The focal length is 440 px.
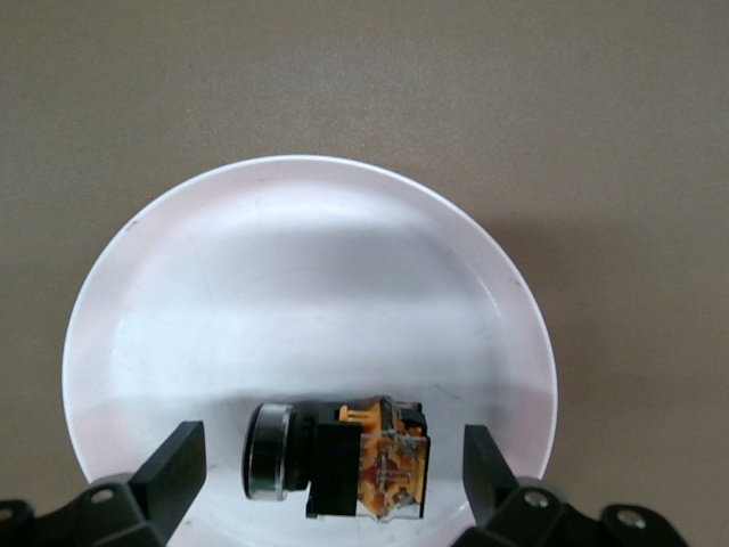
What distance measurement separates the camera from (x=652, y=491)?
18.2 cm

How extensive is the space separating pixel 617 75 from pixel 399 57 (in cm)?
7.9

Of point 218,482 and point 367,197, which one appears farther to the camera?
point 218,482

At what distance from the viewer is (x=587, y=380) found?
0.578 feet

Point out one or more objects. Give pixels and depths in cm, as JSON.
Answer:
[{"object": "pink plate", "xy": [309, 286], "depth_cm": 17.3}, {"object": "orange switch", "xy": [342, 462], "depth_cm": 15.7}]

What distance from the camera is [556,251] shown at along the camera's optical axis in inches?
6.62

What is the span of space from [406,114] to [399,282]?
62 mm

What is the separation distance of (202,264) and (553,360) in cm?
13.6

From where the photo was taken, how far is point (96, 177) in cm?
17.2

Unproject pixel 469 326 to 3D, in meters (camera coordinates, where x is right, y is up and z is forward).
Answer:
(0.040, -0.020, 0.171)

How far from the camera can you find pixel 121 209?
174mm

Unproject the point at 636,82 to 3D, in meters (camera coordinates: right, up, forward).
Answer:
(0.096, 0.069, 0.157)

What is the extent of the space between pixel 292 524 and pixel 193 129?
0.555 feet

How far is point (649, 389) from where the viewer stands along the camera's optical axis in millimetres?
175

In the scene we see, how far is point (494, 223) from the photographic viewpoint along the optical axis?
0.550 ft

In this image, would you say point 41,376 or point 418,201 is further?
point 41,376

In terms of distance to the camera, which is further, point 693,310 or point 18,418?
point 18,418

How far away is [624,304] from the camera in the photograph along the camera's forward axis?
170 mm
